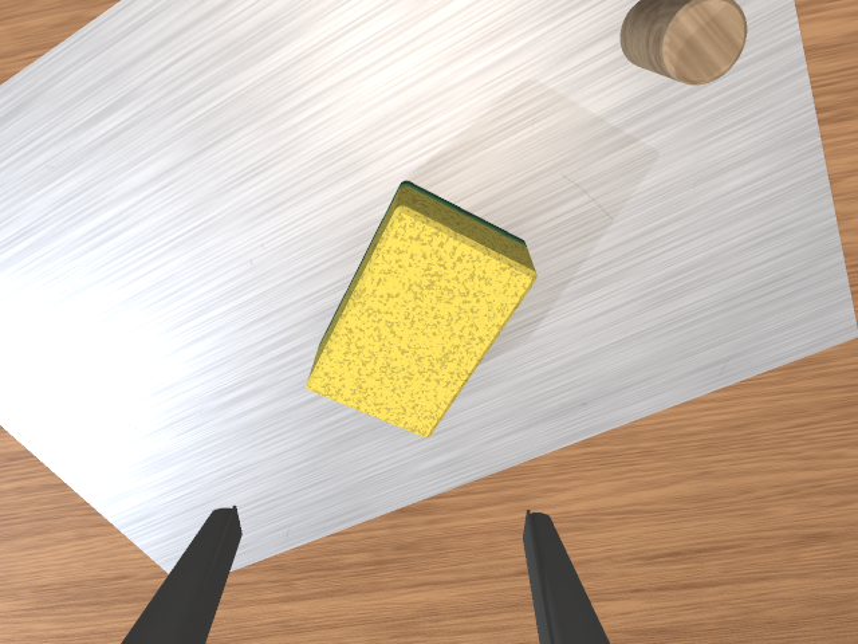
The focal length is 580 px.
gripper to the cylinder: go left or go right?
A: left
B: right
B
Should the TCP slide left or right to align with point x=224, y=356?
A: left
B: right
A
which way to nudge the arm for point x=823, y=601, left or right
A: right
B: left
A
